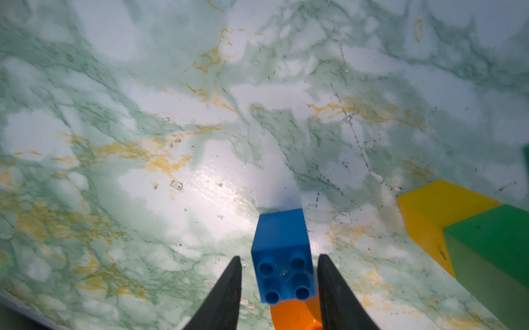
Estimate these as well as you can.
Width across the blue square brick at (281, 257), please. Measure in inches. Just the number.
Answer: 1.2
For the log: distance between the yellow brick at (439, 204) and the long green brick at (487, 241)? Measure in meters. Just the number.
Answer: 0.030
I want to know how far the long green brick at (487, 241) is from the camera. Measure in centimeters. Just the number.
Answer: 8.1
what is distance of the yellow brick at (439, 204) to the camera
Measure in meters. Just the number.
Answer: 0.110
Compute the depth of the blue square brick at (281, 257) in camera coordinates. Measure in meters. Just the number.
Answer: 0.096
